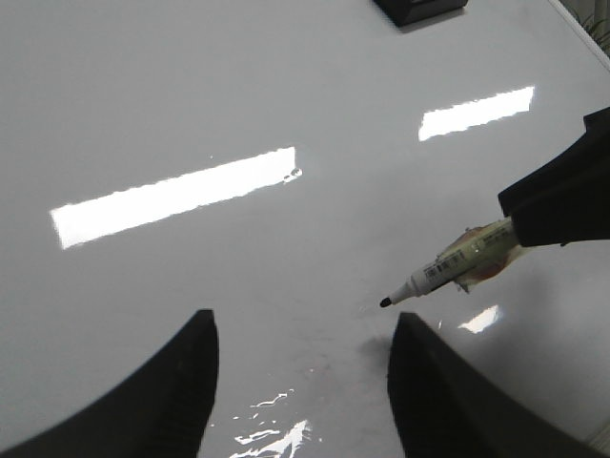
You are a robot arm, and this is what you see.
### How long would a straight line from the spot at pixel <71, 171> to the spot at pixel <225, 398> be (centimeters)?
15.5 centimeters or so.

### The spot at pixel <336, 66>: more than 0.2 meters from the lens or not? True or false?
True

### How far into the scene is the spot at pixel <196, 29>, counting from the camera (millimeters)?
Approximately 362 millimeters.

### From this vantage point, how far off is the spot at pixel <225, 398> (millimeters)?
About 247 millimeters.

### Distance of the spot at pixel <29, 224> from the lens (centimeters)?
Roughly 25.3 centimeters.

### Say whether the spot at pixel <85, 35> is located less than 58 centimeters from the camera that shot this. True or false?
True

